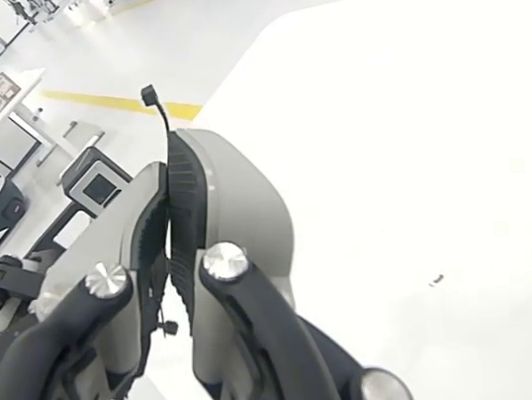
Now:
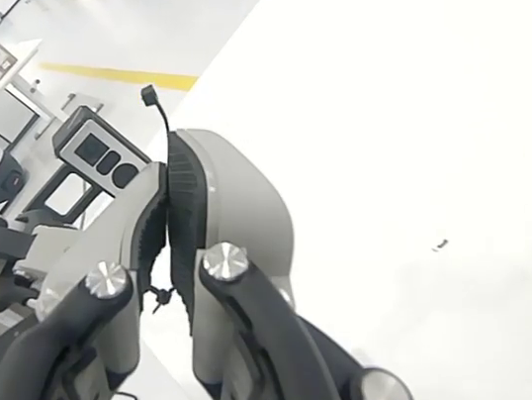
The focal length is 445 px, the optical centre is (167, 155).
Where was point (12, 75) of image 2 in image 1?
[15, 104]
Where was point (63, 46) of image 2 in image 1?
[65, 74]
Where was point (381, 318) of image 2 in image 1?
[380, 352]
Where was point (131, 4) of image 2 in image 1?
[132, 34]
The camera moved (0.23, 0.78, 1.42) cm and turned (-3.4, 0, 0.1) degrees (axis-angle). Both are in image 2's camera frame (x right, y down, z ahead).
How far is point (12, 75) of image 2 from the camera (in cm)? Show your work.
Same point in image 1: (15, 104)
Lens distortion: small
With the camera's turn undone = (15, 104) rotated by (3.4, 0, -0.1) degrees = (14, 77)
Shift in x = 14 - 12 = 2 px, too small to triangulate
Estimated depth ≈ 261.7 cm
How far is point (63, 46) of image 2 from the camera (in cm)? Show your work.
Same point in image 1: (65, 74)
Lens distortion: small
With the camera's turn undone = (65, 74) rotated by (3.4, 0, -0.1) degrees = (64, 47)
Shift in x = 64 - 63 = 1 px, too small to triangulate
Estimated depth ≈ 469.1 cm
